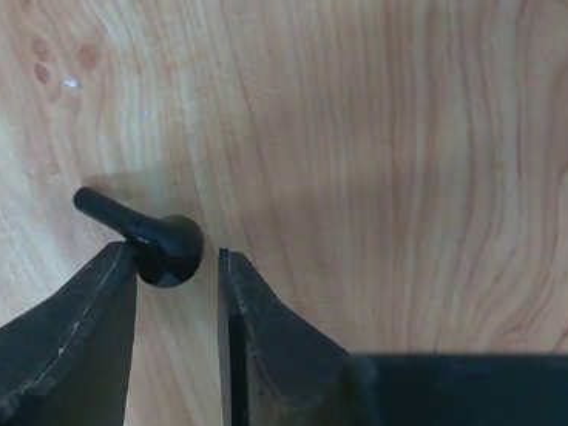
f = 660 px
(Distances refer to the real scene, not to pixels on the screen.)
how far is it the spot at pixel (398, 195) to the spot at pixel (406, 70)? roughly 28 millimetres
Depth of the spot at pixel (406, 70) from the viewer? roughly 145 millimetres
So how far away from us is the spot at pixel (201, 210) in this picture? roughly 152 millimetres
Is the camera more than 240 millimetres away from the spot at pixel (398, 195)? nope
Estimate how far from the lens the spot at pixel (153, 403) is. roughly 167 millimetres
